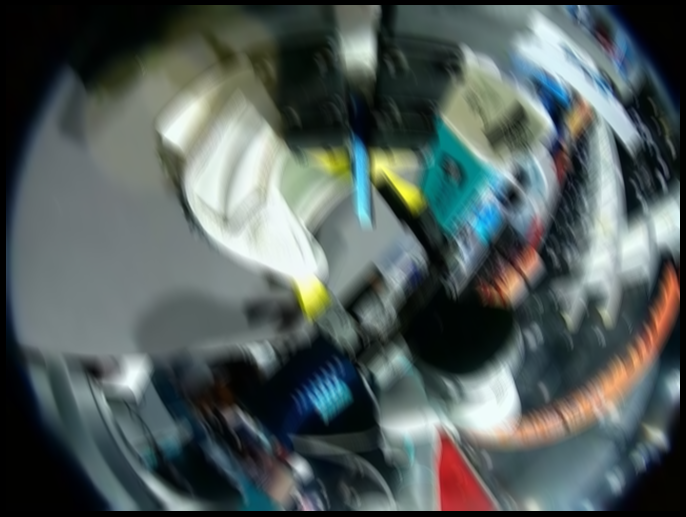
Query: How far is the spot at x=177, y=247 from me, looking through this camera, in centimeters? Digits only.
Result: 15.2
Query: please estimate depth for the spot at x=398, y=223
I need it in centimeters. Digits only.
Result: 70.3
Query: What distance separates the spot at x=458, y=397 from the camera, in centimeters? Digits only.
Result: 17.2
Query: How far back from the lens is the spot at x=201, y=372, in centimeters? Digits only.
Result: 190.0
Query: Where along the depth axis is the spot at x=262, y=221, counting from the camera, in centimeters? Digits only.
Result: 8.2
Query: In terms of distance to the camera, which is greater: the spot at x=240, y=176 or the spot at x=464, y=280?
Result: spot at x=464, y=280
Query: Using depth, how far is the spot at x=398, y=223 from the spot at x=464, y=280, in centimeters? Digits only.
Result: 611.1
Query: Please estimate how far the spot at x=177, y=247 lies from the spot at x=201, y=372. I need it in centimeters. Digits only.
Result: 269.9
